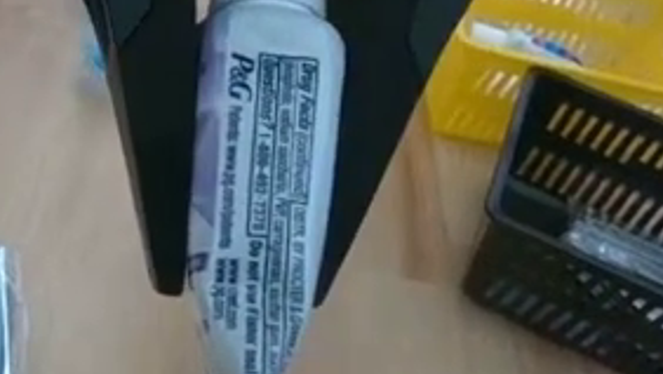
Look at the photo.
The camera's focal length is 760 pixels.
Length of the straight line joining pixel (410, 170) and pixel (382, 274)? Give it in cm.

Roughly 7.1 cm.

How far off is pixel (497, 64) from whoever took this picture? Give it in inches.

Roughly 14.6 in.

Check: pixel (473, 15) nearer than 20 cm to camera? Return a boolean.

False

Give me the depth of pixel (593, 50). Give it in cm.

Roughly 48.2 cm.

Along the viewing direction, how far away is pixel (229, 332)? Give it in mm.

Roughly 98 mm.

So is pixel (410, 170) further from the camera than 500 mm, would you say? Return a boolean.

False

